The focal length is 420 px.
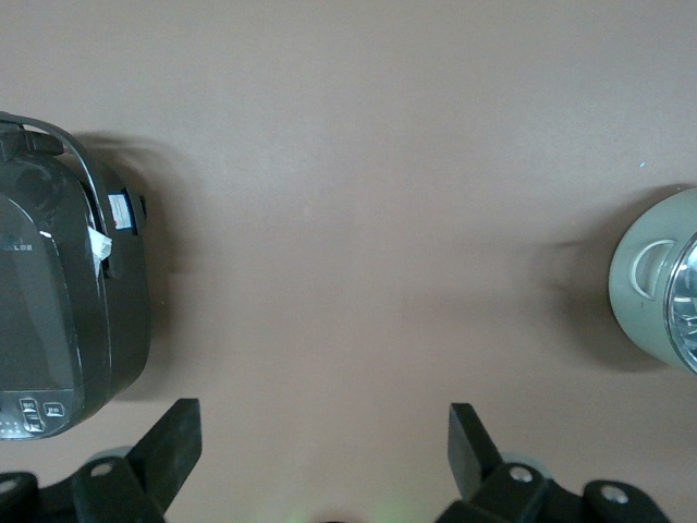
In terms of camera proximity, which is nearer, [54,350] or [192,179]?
[54,350]

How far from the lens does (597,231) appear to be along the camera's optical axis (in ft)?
1.972

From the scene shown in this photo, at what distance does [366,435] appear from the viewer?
675 mm

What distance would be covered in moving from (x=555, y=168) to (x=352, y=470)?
560 millimetres

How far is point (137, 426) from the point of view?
0.695m

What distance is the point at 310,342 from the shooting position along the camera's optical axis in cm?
65.3

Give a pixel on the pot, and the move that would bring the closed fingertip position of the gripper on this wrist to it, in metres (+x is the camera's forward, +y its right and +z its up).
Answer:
(653, 288), offset (0.321, 0.361, 0.037)

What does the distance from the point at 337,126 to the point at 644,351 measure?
56.2 centimetres

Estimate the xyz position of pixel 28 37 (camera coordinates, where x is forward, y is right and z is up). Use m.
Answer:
(0.596, -0.459, 0.324)

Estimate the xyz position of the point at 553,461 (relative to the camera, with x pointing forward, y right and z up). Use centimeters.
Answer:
(66.5, 32.1, -31.0)

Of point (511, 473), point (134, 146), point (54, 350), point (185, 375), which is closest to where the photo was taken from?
point (511, 473)

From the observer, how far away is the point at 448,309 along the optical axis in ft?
2.075

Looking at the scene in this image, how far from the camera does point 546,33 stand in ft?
1.838

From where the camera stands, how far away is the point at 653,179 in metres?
0.585

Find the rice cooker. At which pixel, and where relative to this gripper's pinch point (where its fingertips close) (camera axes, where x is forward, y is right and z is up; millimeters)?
(60, 305), offset (292, -308, 19)

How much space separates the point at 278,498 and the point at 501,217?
1.903 feet

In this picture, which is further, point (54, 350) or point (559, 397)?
point (559, 397)

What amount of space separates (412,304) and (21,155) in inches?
20.53

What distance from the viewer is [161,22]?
1.916 feet
